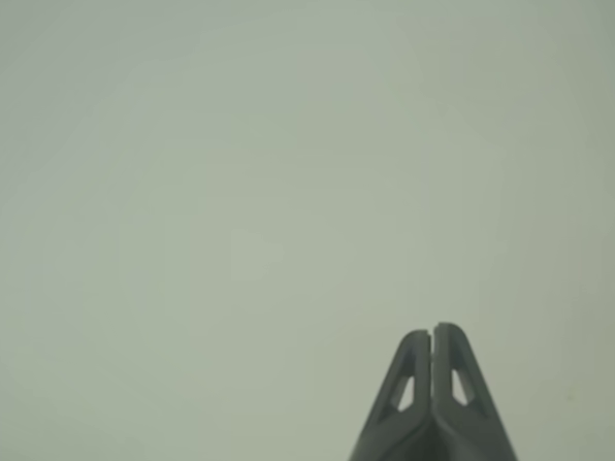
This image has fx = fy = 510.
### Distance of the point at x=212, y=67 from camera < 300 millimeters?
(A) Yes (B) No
B

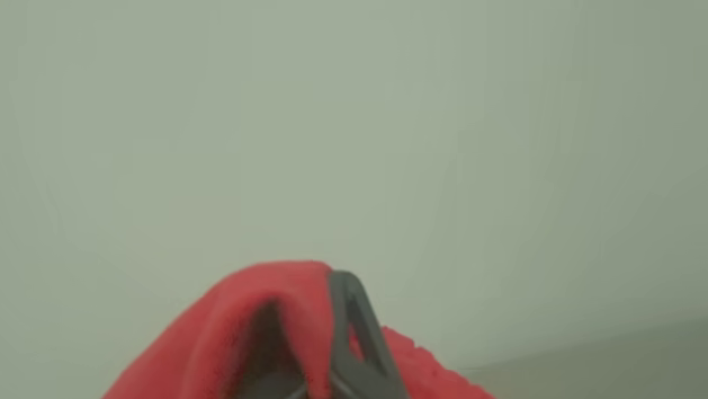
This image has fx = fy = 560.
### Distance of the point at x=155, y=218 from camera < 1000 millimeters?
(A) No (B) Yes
B

